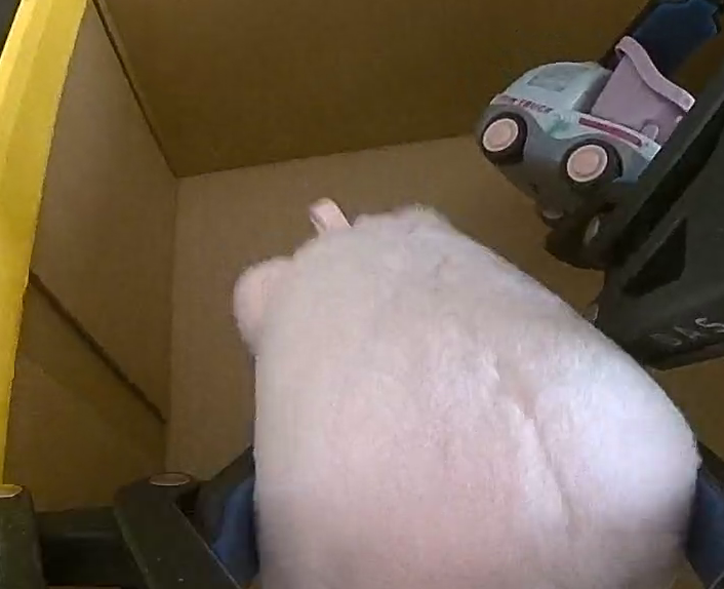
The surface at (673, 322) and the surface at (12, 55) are 149 millimeters apart.
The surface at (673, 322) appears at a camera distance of 108 millimeters.
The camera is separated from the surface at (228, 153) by 268 millimeters.
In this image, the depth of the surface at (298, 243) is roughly 259 millimeters.
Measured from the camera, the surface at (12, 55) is 157 millimeters away.
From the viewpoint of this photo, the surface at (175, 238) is 265 millimeters away.
